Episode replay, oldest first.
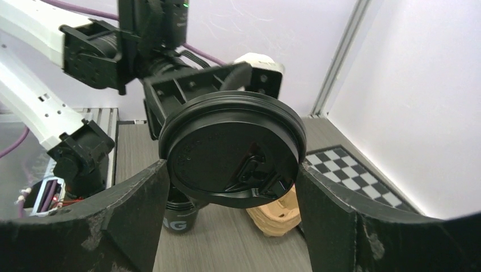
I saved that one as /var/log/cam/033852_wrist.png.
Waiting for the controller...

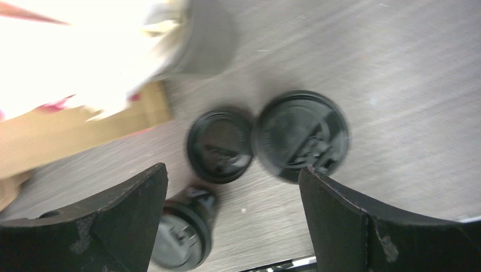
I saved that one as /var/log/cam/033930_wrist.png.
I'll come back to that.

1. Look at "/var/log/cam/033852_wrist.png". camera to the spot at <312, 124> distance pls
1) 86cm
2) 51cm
1)
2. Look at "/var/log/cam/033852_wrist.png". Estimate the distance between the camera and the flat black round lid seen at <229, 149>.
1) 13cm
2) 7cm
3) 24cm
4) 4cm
1)
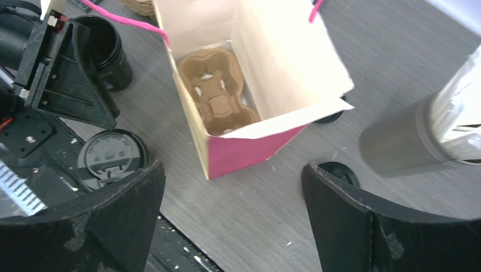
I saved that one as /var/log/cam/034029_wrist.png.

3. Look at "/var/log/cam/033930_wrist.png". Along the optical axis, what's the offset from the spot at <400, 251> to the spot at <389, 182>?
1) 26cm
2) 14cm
1)
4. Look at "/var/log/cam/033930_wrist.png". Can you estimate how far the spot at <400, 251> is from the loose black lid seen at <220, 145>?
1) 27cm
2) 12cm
1)
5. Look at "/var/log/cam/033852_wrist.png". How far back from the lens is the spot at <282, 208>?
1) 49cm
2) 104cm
1)
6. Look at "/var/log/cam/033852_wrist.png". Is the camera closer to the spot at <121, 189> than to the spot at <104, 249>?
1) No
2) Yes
1)
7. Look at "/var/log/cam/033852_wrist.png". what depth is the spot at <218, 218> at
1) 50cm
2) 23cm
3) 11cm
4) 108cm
1)
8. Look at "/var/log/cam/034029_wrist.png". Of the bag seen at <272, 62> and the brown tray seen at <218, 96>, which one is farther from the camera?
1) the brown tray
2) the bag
1)
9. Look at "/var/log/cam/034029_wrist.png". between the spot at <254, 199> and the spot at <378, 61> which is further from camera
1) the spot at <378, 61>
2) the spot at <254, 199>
1)
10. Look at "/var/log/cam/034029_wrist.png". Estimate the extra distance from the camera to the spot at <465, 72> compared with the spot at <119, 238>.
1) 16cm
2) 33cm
1)
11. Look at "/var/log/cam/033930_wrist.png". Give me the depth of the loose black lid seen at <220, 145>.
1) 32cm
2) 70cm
1)
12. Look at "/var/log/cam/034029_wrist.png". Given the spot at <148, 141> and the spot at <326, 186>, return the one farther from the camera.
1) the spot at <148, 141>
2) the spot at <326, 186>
1)
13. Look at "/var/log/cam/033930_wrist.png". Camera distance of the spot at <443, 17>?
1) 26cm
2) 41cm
1)
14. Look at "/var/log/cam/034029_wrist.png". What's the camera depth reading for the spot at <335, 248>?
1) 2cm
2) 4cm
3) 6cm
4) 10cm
4)
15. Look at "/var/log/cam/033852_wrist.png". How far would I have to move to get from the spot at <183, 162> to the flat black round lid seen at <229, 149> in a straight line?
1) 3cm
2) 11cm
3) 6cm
1)
